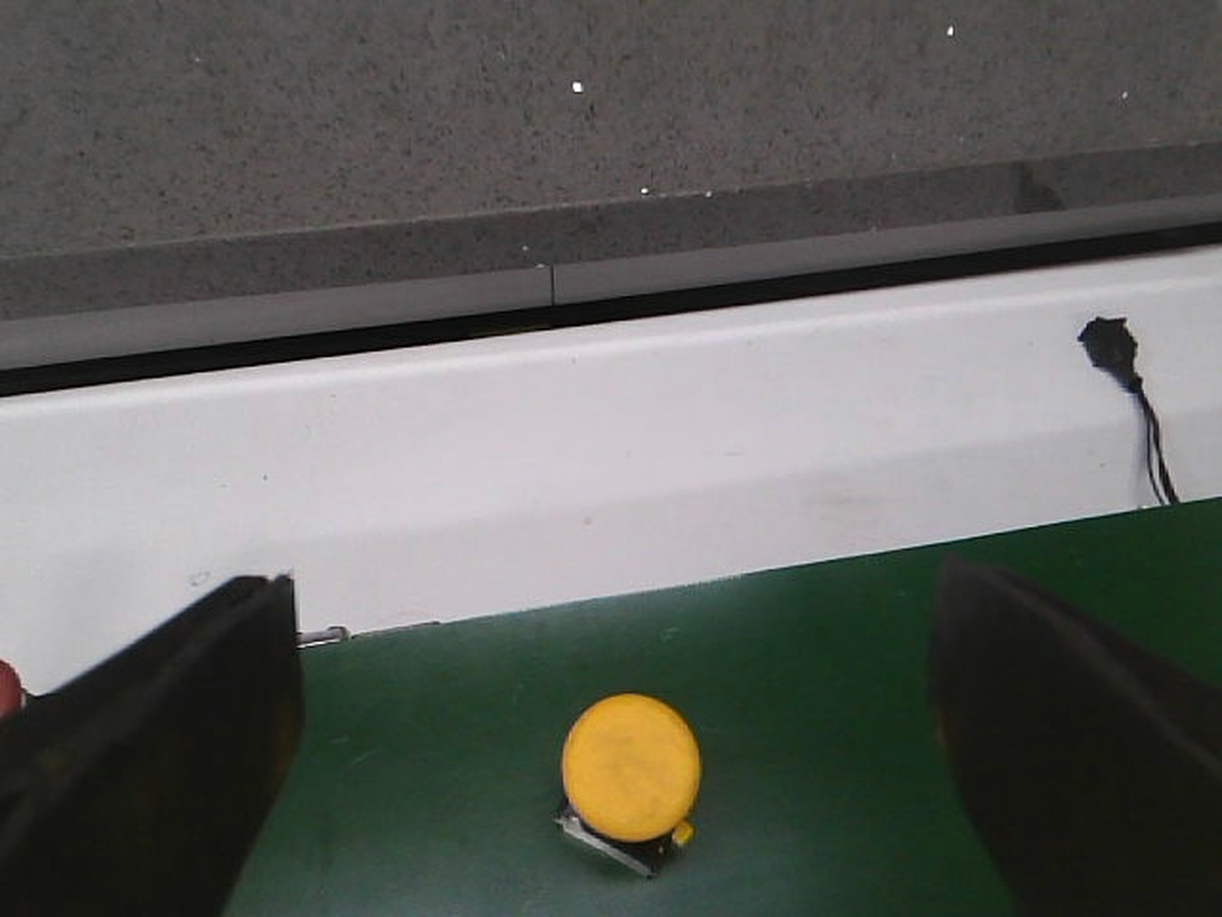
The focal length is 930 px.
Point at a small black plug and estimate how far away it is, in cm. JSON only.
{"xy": [1110, 344], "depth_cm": 49.2}
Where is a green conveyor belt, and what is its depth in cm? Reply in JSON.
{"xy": [422, 791], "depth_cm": 31.8}
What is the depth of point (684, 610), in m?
0.352
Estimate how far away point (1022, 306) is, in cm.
51.9
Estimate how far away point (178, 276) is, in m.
0.427
